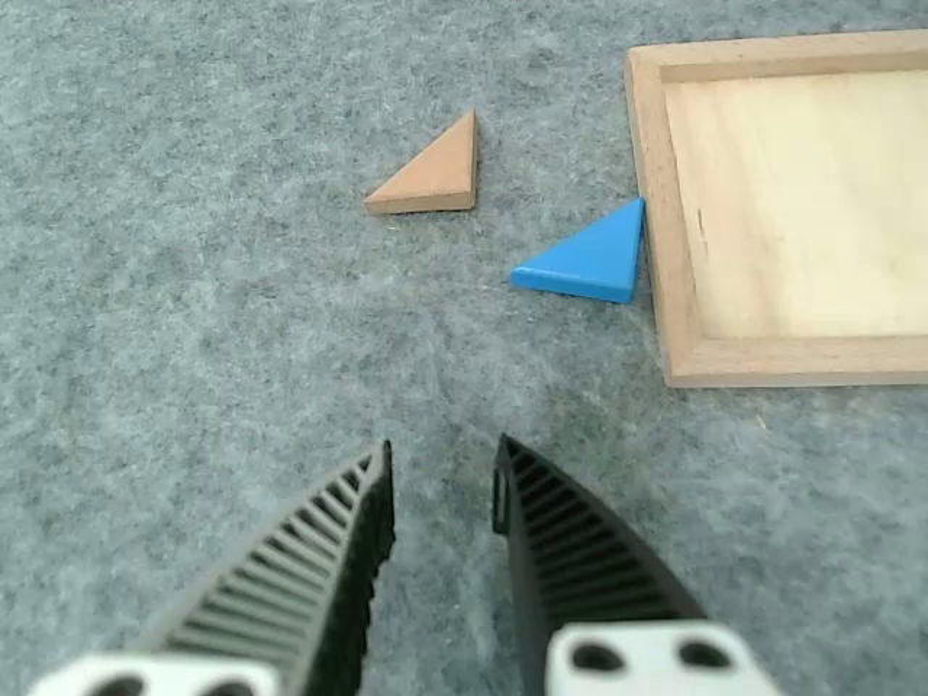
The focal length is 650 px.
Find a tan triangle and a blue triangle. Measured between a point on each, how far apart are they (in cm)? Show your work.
Tan triangle: at (437, 177), depth ≈ 20.4 cm
Blue triangle: at (593, 260), depth ≈ 18.7 cm
Offset in the image plane ≈ 5.3 cm
Depth offset = 20.4 - 18.7 = 1.7 cm
Straight-line distance = √(offset in the image plane² + depth offset²) = √(5.3² + 1.7²) = 5.6 cm
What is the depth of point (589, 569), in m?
0.095
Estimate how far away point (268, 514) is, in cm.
17.1
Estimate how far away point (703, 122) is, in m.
0.213
